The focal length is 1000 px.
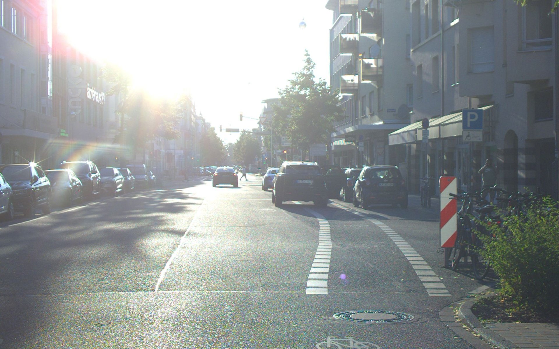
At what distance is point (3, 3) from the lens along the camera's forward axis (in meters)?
44.4

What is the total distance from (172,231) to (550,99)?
14.5 meters

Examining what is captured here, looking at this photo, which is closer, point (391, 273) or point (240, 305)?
point (240, 305)

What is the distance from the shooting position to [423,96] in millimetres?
51600

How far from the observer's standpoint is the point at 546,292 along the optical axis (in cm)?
1004

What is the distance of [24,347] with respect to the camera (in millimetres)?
8389

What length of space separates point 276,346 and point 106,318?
2174 mm

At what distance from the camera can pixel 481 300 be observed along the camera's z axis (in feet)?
36.9

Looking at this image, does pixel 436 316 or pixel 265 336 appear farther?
pixel 436 316

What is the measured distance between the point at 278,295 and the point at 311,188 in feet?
80.7

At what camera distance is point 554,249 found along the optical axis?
34.1 feet

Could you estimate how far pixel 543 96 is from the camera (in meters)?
31.8

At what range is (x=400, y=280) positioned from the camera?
515 inches

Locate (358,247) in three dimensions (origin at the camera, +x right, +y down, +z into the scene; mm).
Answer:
(1503, 1419, 18579)

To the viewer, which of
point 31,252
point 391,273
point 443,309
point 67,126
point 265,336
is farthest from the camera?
point 67,126

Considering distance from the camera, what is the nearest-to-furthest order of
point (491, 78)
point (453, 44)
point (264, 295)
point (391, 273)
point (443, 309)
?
point (443, 309)
point (264, 295)
point (391, 273)
point (491, 78)
point (453, 44)

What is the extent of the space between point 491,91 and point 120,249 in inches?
865

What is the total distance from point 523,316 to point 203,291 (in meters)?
3.66

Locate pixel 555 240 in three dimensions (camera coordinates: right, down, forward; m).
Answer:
(2.94, 0.73, 10.57)

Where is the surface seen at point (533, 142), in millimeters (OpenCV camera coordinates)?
(8254, -913, 32169)

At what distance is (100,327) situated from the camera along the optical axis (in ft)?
30.6

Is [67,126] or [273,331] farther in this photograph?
[67,126]

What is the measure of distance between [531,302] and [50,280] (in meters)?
6.08
